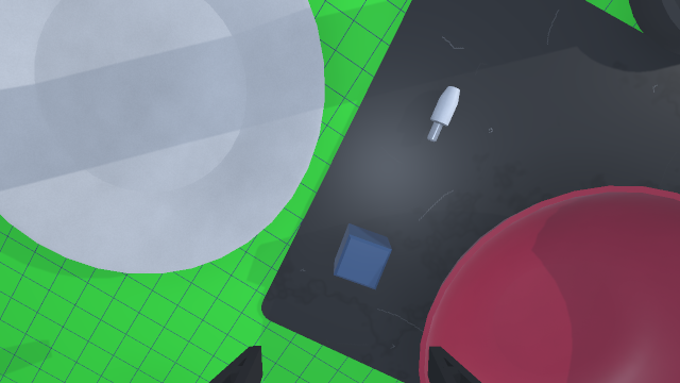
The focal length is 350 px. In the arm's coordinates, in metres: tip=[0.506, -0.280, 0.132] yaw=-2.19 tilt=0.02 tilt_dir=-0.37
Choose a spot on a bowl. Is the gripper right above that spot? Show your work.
Bowl: at (567, 293)
Where the gripper would land: (345, 275)
Error right in the picture ≈ 0.141 m
Error up in the picture ≈ -0.021 m
Picture right, in the arm's axes = (cos(yaw), sin(yaw)) = (cos(-2.19), sin(-2.19)) = (-0.580, -0.814)
Picture up, in the arm's axes = (-sin(yaw), cos(yaw)) = (0.814, -0.580)
Move = error right × picture right + error up × picture up = 0.141 × (-0.580, -0.814) + (-0.021) × (0.814, -0.580) = (-0.099, -0.103) m
Target = tip + move = (0.506, -0.280) + (-0.099, -0.103) = (0.407, -0.383) m
Length of the move = √((-0.099)² + (-0.103)²) = 0.143 m
Lined up (within 0.02 m)? 0.143 ≥ 0.02, so no
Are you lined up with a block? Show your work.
Block: at (361, 256)
Where the gripper would land: (345, 275)
Error right in the picture ≈ 0.010 m
Error up in the picture ≈ 0.011 m
Picture right, in the arm's axes = (cos(yaw), sin(yaw)) = (cos(-2.19), sin(-2.19)) = (-0.580, -0.814)
Picture up, in the arm's axes = (-sin(yaw), cos(yaw)) = (0.814, -0.580)
Move = error right × picture right + error up × picture up = 0.010 × (-0.580, -0.814) + 0.011 × (0.814, -0.580) = (0.003, -0.015) m
Target = tip + move = (0.506, -0.280) + (0.003, -0.015) = (0.509, -0.295) m
Length of the move = √(0.003² + (-0.015)²) = 0.015 m
Lined up (within 0.02 m)? 0.015 < 0.02, so yes
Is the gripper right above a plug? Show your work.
Plug: at (443, 111)
Where the gripper would land: (345, 275)
Error right in the picture ≈ 0.055 m
Error up in the picture ≈ 0.090 m
Picture right, in the arm's axes = (cos(yaw), sin(yaw)) = (cos(-2.19), sin(-2.19)) = (-0.580, -0.814)
Picture up, in the arm's axes = (-sin(yaw), cos(yaw)) = (0.814, -0.580)
Move = error right × picture right + error up × picture up = 0.055 × (-0.580, -0.814) + 0.090 × (0.814, -0.580) = (0.041, -0.097) m
Target = tip + move = (0.506, -0.280) + (0.041, -0.097) = (0.547, -0.377) m
Length of the move = √(0.041² + (-0.097)²) = 0.105 m
Lined up (within 0.02 m)? 0.105 ≥ 0.02, so no
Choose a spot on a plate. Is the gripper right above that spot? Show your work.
Plate: at (154, 125)
Where the gripper would land: (345, 275)
Error right in the picture ≈ -0.111 m
Error up in the picture ≈ 0.084 m
Picture right, in the arm's axes = (cos(yaw), sin(yaw)) = (cos(-2.19), sin(-2.19)) = (-0.580, -0.814)
Picture up, in the arm's axes = (-sin(yaw), cos(yaw)) = (0.814, -0.580)
Move = error right × picture right + error up × picture up = -0.111 × (-0.580, -0.814) + 0.084 × (0.814, -0.580) = (0.133, 0.042) m
Target = tip + move = (0.506, -0.280) + (0.133, 0.042) = (0.639, -0.238) m
Length of the move = √(0.133² + 0.042²) = 0.139 m
Lined up (within 0.02 m)? 0.139 ≥ 0.02, so no
